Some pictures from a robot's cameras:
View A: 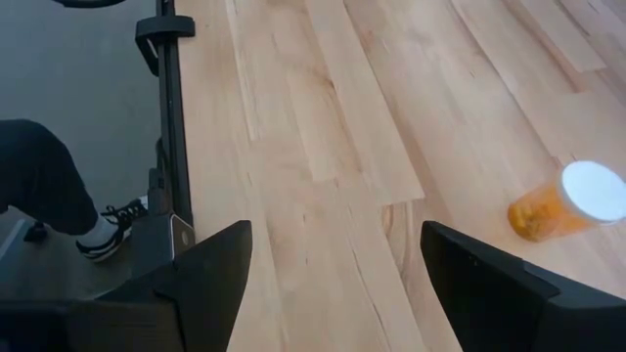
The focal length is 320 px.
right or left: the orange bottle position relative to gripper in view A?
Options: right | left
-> right
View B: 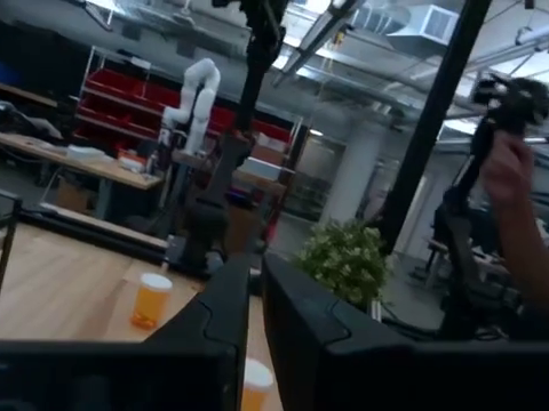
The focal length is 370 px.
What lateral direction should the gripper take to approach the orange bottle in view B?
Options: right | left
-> left
